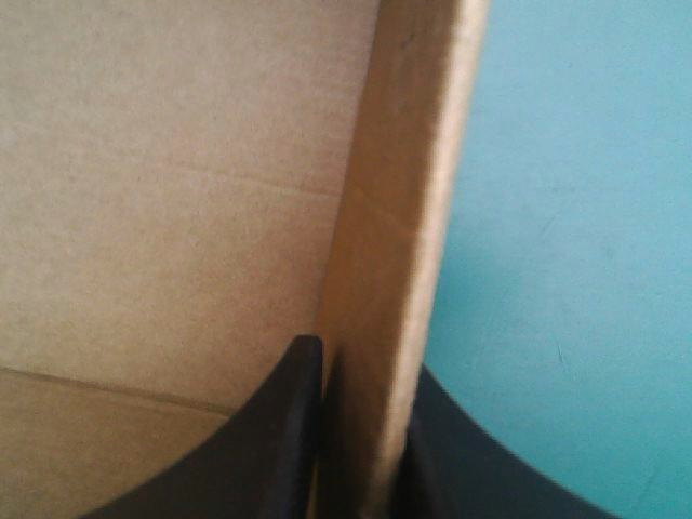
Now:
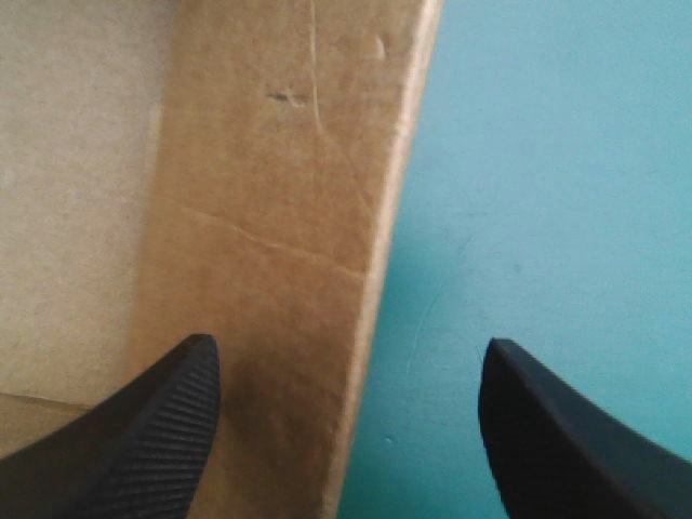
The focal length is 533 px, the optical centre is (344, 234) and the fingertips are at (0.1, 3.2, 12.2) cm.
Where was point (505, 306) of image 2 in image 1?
[593, 296]
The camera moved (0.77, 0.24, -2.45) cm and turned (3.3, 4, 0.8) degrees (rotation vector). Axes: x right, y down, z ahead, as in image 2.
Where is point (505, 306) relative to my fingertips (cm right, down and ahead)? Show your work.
Match in image 1: (593, 296)
Lens distortion: small
Corrected for the turn = (593, 296) rotated by (-3.3, -4, -0.8) degrees = (552, 322)
Shift in x = 552 - 505 = 47 px
Pixels from centre = 552 - 344 = 208 px
Depth = (focal length × move right - pixels from centre × move ahead) / shift = (533 × 0.77 - 208 × (-2.45)) / 47 = (410.41 - (-509.6)) / 47 = 920.01 / 47 = 19.6 cm
Right of the camera = (x - centre x) × depth / focal length = (505 - 344) × 19.6 / 533 = 5.9 cm
Down from the camera = (y - centre y) × depth / focal length = (306 - 234) × 19.6 / 533 = 2.6 cm
From the fingertips = (right, down, depth) - fingertips = (5.9, 2.6, 19.6) - (0.1, 3.2, 12.2) = (5.8, -0.6, 7.4) cm
Is that point where the fingertips would close? no
